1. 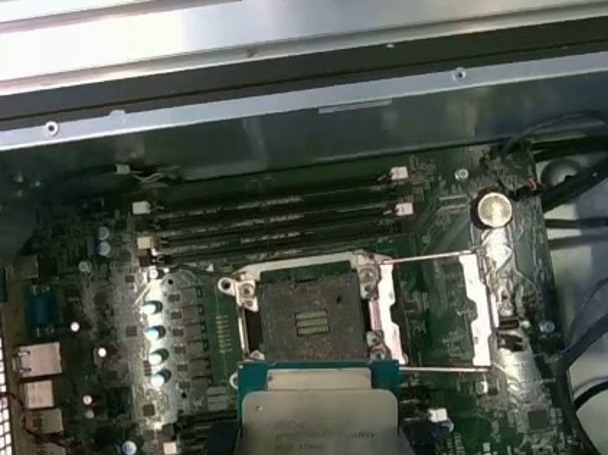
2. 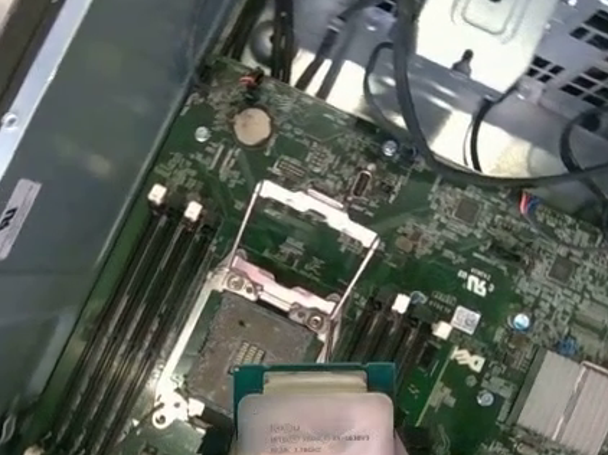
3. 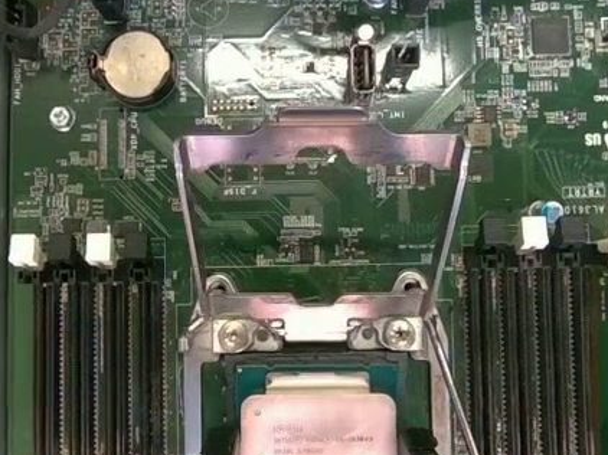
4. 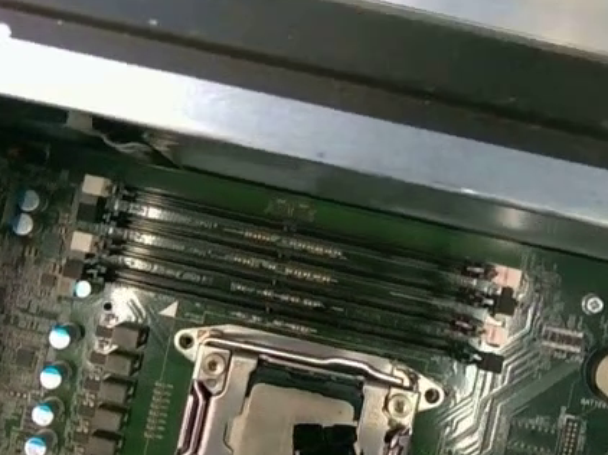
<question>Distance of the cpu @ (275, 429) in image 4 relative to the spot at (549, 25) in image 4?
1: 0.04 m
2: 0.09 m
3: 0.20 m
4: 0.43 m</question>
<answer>3</answer>
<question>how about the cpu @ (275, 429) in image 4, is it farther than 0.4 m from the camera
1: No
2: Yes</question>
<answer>1</answer>
